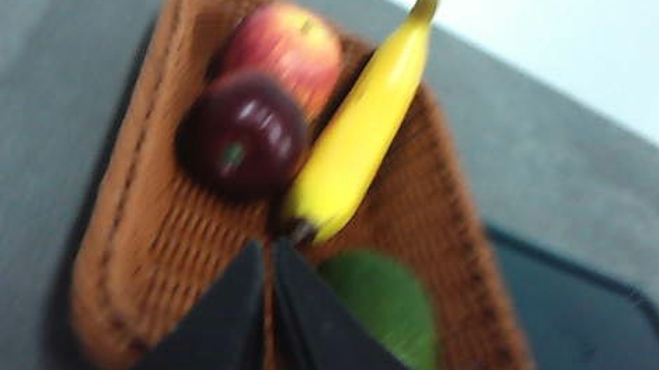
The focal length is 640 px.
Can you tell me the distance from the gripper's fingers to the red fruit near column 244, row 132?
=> 185 millimeters
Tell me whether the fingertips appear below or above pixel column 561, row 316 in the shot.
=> above
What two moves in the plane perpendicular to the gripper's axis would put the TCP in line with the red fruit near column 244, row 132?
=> left: 13 millimeters, down: 48 millimeters
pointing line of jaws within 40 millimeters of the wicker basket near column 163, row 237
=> no
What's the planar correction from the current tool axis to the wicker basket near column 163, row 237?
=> left: 49 millimeters, down: 88 millimeters
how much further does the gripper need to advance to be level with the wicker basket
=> 148 millimeters
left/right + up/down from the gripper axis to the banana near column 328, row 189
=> right: 29 millimeters, down: 80 millimeters
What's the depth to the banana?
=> 318 millimeters
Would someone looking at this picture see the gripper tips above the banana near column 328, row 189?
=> no
